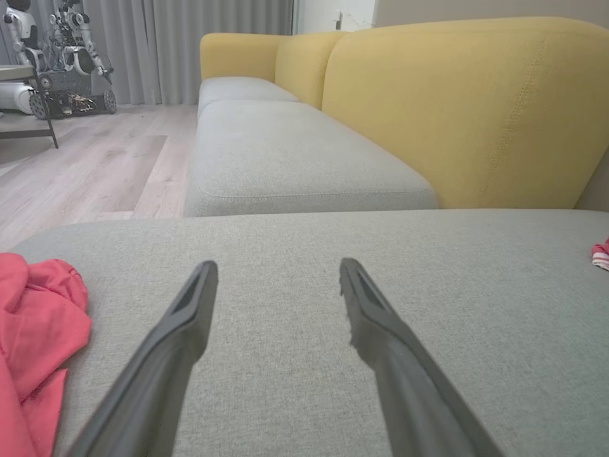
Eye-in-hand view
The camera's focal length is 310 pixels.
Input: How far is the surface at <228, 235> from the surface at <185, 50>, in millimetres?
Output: approx. 3503mm
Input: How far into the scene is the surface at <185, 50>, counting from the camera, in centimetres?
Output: approx. 314.4cm
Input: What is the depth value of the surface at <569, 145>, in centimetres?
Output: approx. 65.7cm
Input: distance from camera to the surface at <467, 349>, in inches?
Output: approx. 10.1in
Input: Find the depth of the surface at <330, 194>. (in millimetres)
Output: approx. 644mm
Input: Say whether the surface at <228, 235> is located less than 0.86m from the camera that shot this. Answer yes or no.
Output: yes
